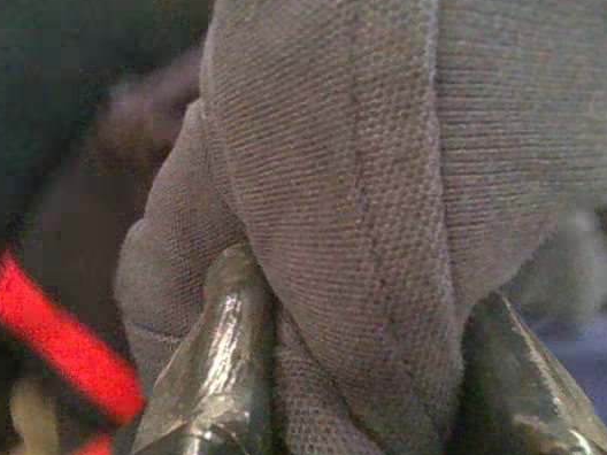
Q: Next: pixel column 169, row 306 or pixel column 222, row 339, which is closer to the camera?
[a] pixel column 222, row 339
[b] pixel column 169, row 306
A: a
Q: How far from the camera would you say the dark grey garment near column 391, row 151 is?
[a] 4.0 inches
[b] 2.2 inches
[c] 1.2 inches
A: b
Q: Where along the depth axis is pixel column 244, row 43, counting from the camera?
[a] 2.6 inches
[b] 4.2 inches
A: a
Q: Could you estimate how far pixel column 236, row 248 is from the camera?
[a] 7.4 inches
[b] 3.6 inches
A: b
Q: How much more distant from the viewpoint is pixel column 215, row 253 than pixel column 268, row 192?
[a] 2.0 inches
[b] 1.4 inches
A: b
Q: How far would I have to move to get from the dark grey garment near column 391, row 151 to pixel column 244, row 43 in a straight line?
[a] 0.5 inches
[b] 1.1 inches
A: b
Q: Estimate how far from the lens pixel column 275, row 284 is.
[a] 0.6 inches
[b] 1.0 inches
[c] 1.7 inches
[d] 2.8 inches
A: d
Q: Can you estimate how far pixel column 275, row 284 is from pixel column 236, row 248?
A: 0.9 inches
